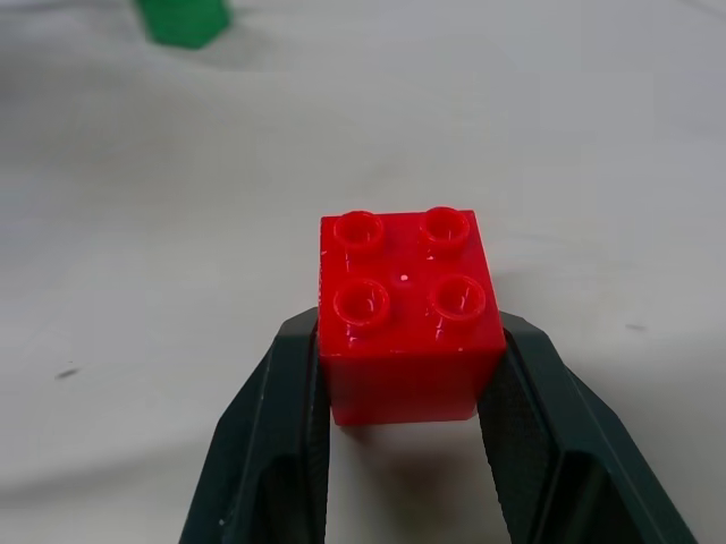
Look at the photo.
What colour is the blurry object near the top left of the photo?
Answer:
Green
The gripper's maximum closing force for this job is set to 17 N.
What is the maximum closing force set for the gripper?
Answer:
The gripper's maximum closing force is set to 17 N.
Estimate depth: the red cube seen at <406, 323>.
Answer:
~7.4 cm
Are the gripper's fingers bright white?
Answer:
No, they're dark, almost black.
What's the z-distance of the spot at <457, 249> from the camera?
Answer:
~7.9 cm
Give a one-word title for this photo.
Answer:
Grasp
